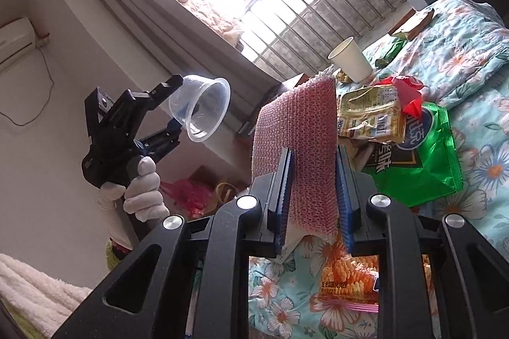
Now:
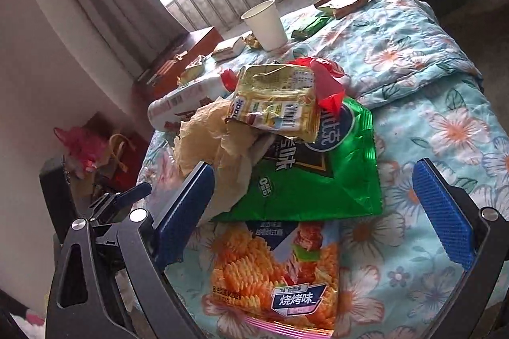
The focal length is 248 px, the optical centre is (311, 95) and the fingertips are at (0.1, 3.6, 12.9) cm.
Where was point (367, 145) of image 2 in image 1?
[446, 135]
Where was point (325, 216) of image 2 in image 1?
[420, 201]
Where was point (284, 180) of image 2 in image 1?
[383, 179]
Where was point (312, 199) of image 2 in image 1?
[407, 189]
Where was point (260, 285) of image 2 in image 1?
[365, 271]
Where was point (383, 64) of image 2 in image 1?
[453, 69]
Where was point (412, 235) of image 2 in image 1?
[493, 206]
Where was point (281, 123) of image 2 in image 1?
[376, 132]
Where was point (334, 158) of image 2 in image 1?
[421, 151]
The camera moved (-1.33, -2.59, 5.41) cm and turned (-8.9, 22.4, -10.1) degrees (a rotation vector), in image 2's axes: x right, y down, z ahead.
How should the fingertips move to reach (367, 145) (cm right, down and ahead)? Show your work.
In image 1: (446, 135)
Lens distortion: too large to triangulate
Estimated depth ≈ 21.3 cm
Right of the camera ≈ 5.0 cm
Down from the camera ≈ 4.4 cm
Offset = (right, down, depth) − fingertips = (5.0, 4.4, 21.3) − (0.1, 3.6, 12.9) = (4.9, 0.8, 8.4) cm
If I closed now, would that point be between the fingertips? no
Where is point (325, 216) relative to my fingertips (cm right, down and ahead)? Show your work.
In image 1: (420, 201)
Lens distortion: too large to triangulate
Estimated depth ≈ 19.3 cm
Right of the camera ≈ 1.2 cm
Down from the camera ≈ 10.3 cm
Offset = (right, down, depth) − fingertips = (1.2, 10.3, 19.3) − (0.1, 3.6, 12.9) = (1.1, 6.7, 6.4) cm
If I closed now, would that point be between the fingertips? no
